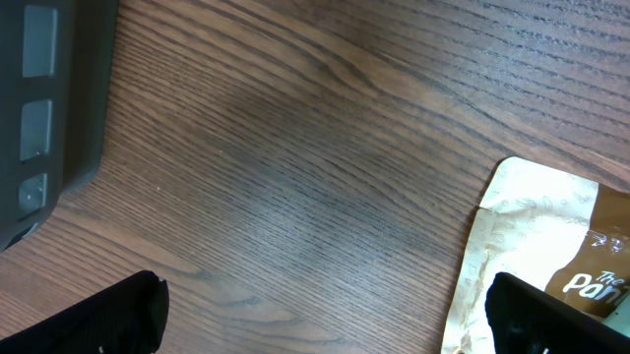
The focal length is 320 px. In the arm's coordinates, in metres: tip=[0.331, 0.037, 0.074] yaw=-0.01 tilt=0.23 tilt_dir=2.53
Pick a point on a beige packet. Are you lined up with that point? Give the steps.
Beige packet: pixel (549, 230)
Where the gripper would land: (344, 194)
Offset right in the image ~ 0.097 m
Offset up in the image ~ -0.006 m
Image right, in the arm's axes = (cos(yaw), sin(yaw)) = (cos(-0.01), sin(-0.01)) = (1.000, -0.010)
Image up, in the arm's axes = (-sin(yaw), cos(yaw)) = (0.010, 1.000)
Move = offset right * image right + offset up * image up = 0.097 * (1.000, -0.010) + (-0.006) * (0.010, 1.000) = (0.097, -0.007) m
New position = tip + move = (0.331, 0.037) + (0.097, -0.007) = (0.428, 0.030) m
Distance to move = sqrt(0.097**2 + (-0.007)**2) = 0.097 m
Lined up (within 0.02 m)? 0.097 >= 0.02, so no
